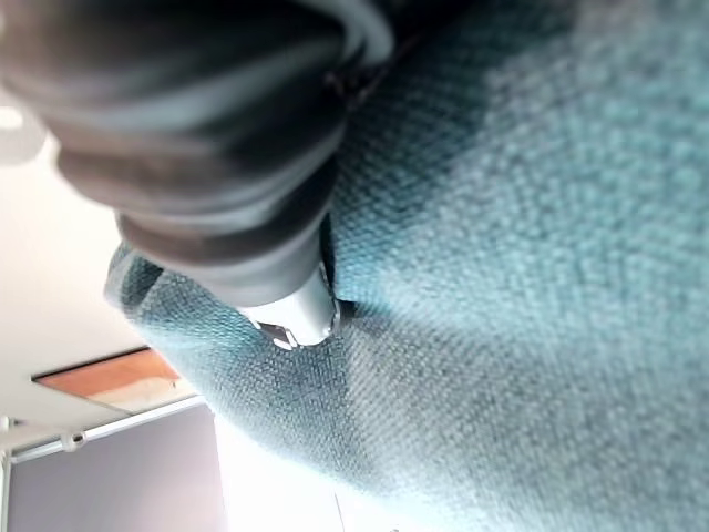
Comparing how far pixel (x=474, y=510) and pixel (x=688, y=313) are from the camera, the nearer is pixel (x=688, y=313).
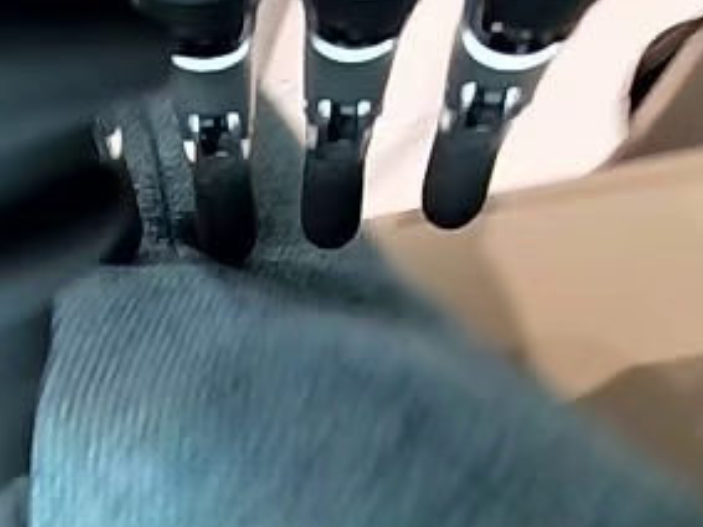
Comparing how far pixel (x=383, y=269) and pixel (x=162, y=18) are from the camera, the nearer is pixel (x=162, y=18).
